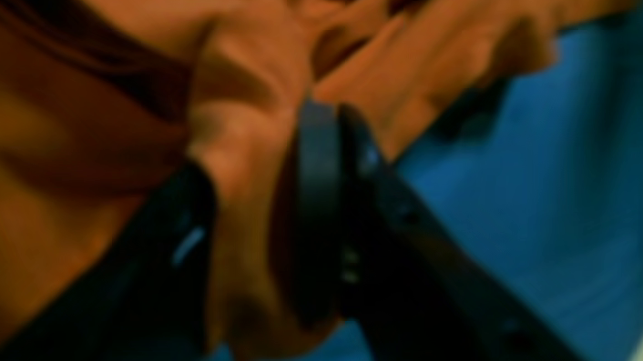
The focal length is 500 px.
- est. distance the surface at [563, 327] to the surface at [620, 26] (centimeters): 15
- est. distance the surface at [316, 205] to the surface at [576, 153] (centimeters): 19
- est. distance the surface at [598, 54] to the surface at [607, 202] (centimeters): 7
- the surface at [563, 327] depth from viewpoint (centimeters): 24
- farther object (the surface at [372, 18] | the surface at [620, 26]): surface at [620, 26]
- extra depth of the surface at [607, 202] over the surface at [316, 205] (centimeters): 16
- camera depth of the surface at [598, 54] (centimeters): 25
